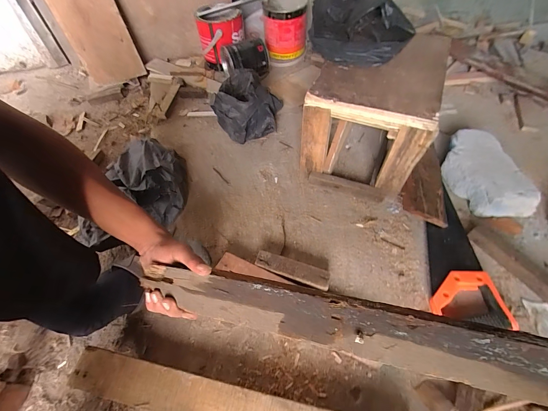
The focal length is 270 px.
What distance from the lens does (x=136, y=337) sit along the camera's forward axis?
1.585ft

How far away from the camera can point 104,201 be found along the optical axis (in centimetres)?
37.6

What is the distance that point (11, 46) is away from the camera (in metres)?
1.007

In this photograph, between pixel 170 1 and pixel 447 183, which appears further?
pixel 170 1

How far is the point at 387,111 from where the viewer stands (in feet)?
1.504

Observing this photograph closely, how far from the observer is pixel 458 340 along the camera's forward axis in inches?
11.02

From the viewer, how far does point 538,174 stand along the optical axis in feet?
2.156

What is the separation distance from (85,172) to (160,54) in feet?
2.720

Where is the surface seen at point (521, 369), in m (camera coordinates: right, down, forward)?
(0.238, 0.158, 0.264)

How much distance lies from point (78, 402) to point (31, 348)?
148 mm

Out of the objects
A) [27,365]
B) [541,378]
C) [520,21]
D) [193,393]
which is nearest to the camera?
[541,378]

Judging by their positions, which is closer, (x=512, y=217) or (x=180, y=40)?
(x=512, y=217)

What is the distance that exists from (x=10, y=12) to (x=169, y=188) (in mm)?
951

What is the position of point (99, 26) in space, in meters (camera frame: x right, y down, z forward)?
(-0.544, -0.557, 0.856)

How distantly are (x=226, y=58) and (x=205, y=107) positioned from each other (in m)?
0.204

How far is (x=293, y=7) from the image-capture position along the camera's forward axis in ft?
3.054

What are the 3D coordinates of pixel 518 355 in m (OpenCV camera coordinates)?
(0.237, 0.145, 0.266)

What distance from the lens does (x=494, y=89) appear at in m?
0.847

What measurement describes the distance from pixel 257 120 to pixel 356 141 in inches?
10.61

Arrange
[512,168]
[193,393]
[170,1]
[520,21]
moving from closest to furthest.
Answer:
[193,393]
[512,168]
[170,1]
[520,21]

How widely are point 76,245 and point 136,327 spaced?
0.632 ft

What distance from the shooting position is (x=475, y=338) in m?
0.276

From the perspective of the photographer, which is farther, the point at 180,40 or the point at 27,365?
the point at 180,40
